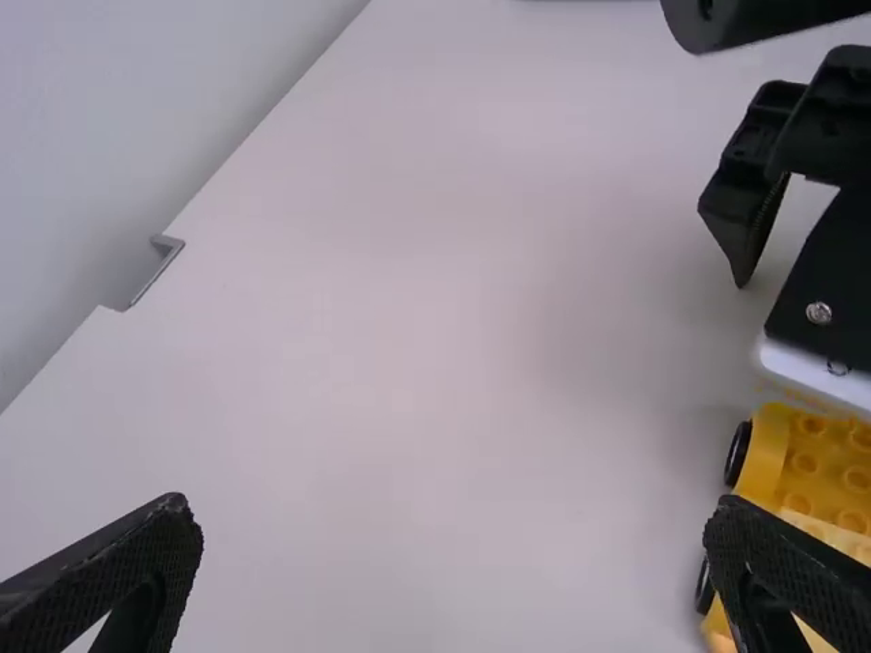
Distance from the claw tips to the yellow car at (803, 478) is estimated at 6.3 in.
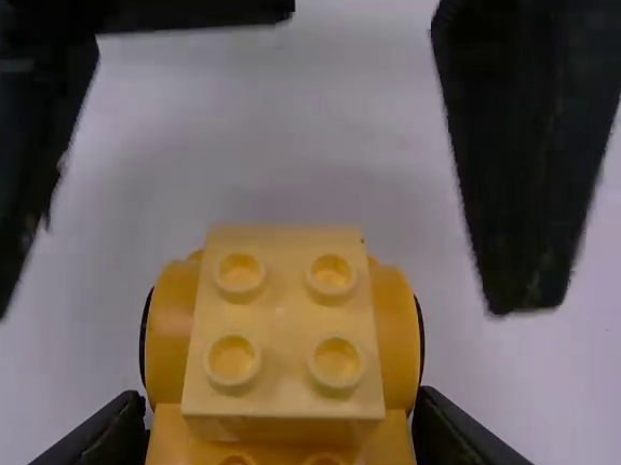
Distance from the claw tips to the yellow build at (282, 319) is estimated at 1.1 in.
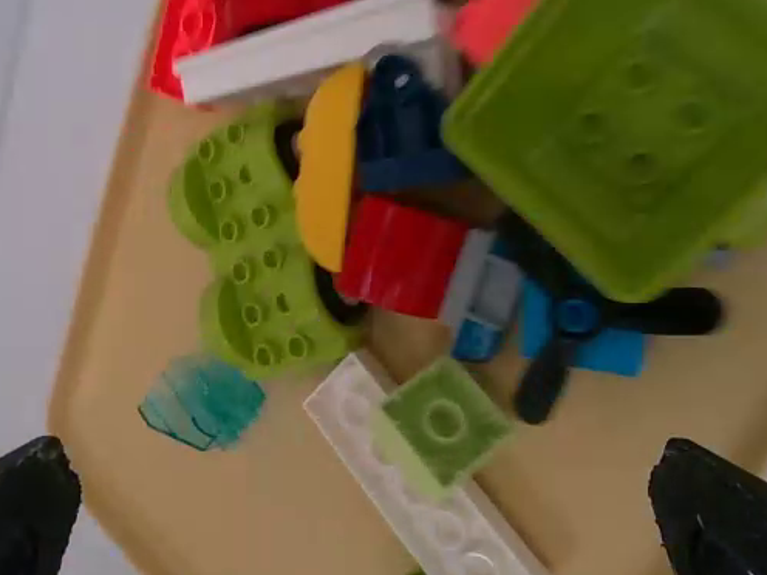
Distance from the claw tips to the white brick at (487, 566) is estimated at 4.8 in.
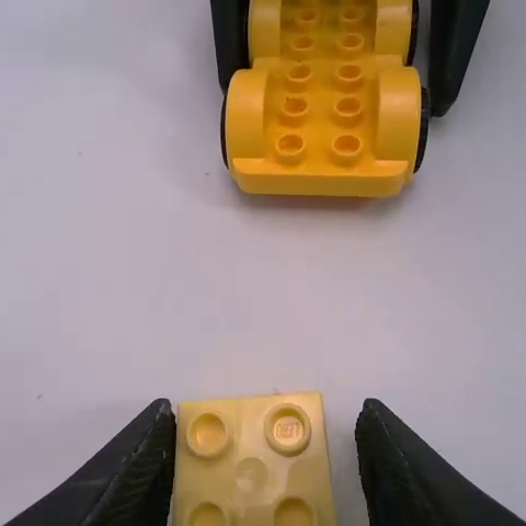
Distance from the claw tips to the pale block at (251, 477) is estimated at 0.5 in.
